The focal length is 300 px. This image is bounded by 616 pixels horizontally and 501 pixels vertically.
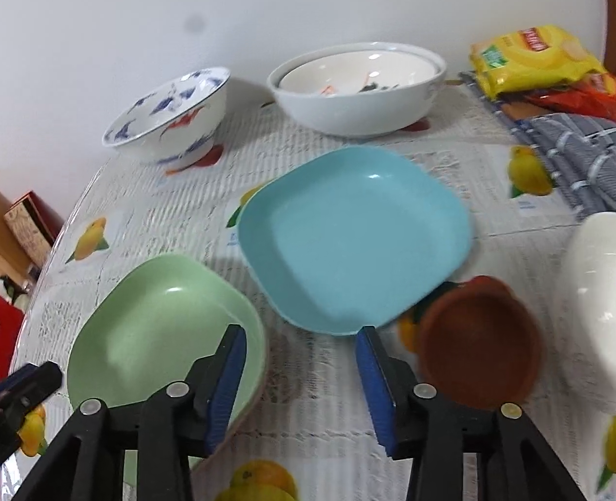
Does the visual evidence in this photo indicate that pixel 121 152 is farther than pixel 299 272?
Yes

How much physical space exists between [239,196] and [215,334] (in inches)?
5.36

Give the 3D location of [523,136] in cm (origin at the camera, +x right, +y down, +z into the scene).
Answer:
(22.9, -12.1, 24.2)

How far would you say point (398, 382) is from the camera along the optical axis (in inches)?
2.94

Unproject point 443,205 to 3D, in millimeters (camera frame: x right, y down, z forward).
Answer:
(93, -31, 189)

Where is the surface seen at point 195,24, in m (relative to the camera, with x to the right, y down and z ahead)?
(-0.151, -0.312, 0.306)

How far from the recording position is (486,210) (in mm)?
207

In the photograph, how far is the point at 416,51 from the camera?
29.2cm

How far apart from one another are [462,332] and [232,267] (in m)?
0.166

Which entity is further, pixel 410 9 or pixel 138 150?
pixel 410 9

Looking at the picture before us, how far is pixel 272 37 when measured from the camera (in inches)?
13.13

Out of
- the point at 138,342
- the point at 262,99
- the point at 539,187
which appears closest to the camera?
the point at 138,342

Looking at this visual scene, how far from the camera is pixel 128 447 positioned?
59 millimetres

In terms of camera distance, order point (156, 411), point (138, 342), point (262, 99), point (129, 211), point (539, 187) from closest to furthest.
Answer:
point (156, 411) → point (138, 342) → point (539, 187) → point (129, 211) → point (262, 99)

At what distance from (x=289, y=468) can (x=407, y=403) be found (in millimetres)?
106

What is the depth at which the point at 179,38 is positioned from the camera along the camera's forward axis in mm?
319

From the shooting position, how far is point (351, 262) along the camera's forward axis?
0.200m

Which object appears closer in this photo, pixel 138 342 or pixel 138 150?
pixel 138 342

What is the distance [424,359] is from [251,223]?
0.148 meters

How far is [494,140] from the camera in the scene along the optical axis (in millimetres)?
257

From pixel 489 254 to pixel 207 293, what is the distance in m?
0.196

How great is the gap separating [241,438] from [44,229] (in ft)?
2.371

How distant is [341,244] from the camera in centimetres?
21.0
